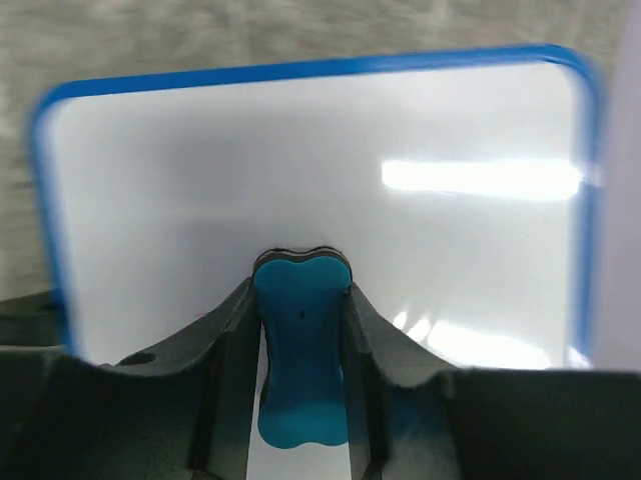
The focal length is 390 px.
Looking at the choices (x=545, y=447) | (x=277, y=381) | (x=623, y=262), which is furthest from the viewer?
(x=623, y=262)

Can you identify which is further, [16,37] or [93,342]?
[93,342]

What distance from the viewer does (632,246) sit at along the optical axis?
21.22 inches

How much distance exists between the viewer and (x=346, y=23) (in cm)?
24.5

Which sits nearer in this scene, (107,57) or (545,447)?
(545,447)

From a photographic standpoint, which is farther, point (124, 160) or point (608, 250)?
point (608, 250)

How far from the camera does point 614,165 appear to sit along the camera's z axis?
54.7 centimetres

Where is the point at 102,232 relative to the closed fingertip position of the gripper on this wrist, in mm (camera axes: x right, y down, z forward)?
(-96, -22, 33)

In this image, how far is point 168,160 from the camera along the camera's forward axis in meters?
0.177

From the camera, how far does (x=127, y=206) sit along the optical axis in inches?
7.16

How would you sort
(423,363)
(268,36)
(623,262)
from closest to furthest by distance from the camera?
(423,363) → (268,36) → (623,262)

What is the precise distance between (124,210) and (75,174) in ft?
0.082

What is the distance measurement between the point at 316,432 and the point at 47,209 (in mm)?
147

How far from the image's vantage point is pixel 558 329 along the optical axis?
19.8 cm

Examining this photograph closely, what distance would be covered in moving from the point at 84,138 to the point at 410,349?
16.6cm

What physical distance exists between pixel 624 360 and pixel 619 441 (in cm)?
69.0

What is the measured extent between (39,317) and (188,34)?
15.0 centimetres

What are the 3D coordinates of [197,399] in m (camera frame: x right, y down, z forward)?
(-0.022, 0.028, 0.069)

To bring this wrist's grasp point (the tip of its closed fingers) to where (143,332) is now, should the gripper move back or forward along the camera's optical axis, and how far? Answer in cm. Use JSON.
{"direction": "forward", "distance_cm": 4.6}

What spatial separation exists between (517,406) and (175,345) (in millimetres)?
72

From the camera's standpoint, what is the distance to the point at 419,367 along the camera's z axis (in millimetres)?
72

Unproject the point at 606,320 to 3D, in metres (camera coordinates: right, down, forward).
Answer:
(0.423, 0.115, 0.571)

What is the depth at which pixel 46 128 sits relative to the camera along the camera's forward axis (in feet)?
0.540

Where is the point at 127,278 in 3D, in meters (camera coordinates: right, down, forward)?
(-0.093, 0.017, 0.189)

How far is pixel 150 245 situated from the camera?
0.185 m

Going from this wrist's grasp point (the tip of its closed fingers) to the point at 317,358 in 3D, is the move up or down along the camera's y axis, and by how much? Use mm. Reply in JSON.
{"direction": "down", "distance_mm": 24}

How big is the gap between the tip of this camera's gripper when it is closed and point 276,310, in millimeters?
18
